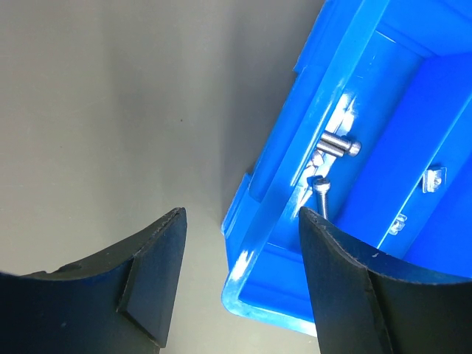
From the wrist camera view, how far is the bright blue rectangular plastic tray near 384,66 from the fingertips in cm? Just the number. 15
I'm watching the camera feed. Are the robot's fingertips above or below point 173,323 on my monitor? above
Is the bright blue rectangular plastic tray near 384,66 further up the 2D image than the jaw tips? yes
